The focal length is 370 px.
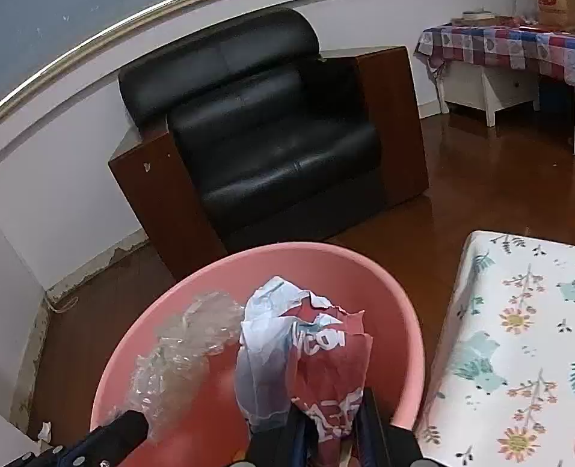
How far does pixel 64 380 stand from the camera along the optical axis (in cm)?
110.2

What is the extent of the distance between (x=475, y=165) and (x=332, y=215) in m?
0.685

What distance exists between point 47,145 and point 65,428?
46.13 inches

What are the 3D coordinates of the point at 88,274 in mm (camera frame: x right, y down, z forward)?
(-1017, 161, 1690)

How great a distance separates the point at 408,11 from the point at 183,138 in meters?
1.323

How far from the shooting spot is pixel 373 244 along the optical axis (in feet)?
3.664

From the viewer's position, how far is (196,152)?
4.315 feet

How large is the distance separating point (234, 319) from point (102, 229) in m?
1.698

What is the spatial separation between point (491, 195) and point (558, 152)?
1.694 ft

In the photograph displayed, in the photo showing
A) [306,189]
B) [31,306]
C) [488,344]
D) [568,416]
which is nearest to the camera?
[568,416]

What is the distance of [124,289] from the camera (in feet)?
4.719

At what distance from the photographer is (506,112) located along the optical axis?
1.726 m

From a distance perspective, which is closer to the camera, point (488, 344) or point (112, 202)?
point (488, 344)

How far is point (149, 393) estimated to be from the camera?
0.571 ft

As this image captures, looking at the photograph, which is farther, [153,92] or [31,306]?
[31,306]

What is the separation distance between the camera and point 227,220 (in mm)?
1017

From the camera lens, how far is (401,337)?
18.3 centimetres

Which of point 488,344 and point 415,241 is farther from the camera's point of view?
point 415,241

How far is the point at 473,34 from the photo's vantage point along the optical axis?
1.404 metres

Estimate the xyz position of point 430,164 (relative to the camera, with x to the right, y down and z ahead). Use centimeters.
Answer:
(58.4, -30.9, 146.2)

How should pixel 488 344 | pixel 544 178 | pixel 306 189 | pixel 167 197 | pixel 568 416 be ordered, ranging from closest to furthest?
pixel 568 416 < pixel 488 344 < pixel 167 197 < pixel 306 189 < pixel 544 178

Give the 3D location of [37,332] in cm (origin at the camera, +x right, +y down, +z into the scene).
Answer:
(-116.7, 37.5, 138.1)

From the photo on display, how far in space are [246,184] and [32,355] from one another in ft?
3.893
